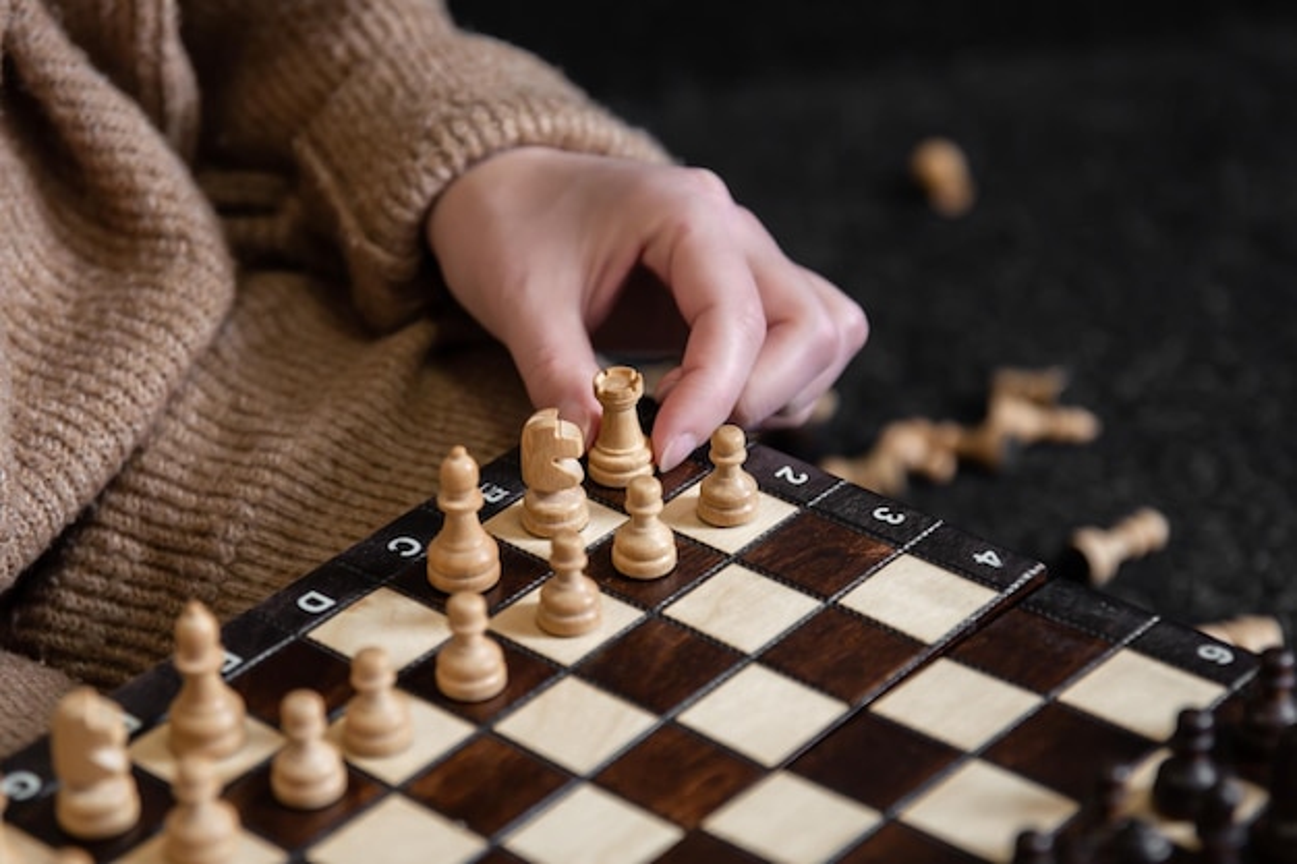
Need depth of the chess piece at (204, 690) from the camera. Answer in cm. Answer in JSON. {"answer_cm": 74}
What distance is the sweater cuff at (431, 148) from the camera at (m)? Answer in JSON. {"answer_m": 0.97}
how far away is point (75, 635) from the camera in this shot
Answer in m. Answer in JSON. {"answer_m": 0.91}
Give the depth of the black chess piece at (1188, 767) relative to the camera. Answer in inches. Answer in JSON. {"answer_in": 28}
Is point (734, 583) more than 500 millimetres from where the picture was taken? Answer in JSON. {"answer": true}
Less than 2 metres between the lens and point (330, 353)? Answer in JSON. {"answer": true}
